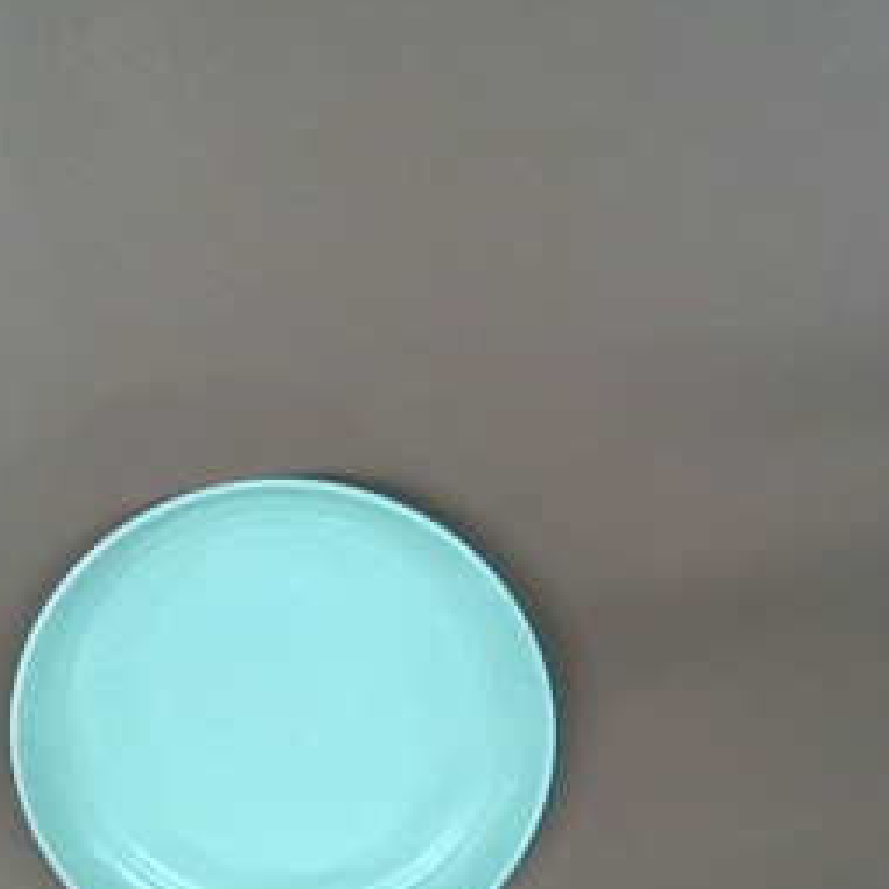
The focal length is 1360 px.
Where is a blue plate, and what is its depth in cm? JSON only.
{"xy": [285, 705], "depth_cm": 51.2}
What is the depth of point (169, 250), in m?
0.48
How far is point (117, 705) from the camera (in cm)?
51.0
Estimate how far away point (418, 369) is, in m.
0.49
